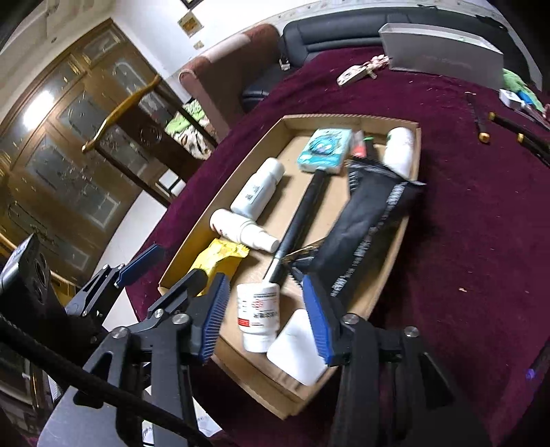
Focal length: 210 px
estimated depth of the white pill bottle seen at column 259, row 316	14.7cm
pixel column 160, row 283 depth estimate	22.3cm
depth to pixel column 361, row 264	14.1cm
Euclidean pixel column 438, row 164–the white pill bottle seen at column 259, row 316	24.8cm
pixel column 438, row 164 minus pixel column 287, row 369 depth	4.6cm
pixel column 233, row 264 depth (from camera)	21.4cm
